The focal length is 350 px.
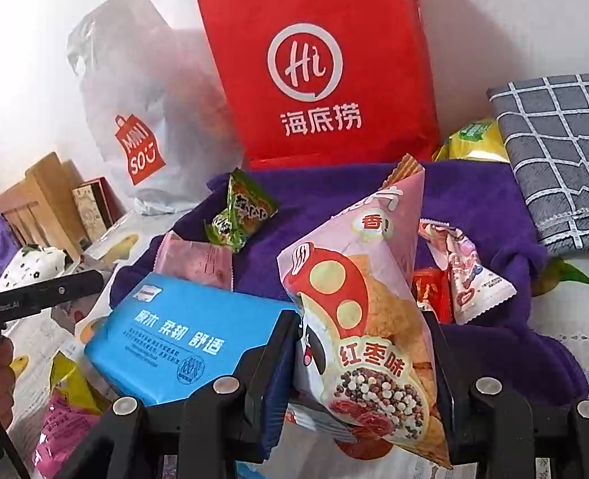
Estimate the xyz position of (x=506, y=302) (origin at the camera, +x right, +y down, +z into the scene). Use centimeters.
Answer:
(11.5, 3.6, 16.2)

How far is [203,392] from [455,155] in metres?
0.325

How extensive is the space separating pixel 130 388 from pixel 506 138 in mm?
355

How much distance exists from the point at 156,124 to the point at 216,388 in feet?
1.335

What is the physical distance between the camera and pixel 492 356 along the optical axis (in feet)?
0.460

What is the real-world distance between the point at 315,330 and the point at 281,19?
32.0cm

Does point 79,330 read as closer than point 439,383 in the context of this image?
No

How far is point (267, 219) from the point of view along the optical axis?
1.210ft

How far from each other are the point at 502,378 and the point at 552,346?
0.036 m

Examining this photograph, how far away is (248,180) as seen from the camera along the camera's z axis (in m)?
0.353

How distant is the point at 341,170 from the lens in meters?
0.364

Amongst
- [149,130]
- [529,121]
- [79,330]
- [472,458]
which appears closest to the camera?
[472,458]

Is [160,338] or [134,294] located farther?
[134,294]

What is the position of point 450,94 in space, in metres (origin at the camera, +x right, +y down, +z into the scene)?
(0.186, -0.179, 0.364)

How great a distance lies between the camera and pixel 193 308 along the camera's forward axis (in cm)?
19.4

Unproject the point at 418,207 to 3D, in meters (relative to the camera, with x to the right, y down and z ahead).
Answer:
(0.040, -0.011, 0.107)

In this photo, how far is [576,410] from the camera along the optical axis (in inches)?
2.08

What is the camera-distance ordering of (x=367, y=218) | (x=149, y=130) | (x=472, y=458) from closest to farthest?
(x=472, y=458) < (x=367, y=218) < (x=149, y=130)

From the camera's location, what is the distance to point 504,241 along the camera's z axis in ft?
0.677

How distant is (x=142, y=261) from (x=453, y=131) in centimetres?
39.0

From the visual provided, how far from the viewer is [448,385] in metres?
0.072

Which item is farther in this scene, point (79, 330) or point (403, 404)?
point (79, 330)

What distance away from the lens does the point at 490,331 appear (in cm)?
14.4
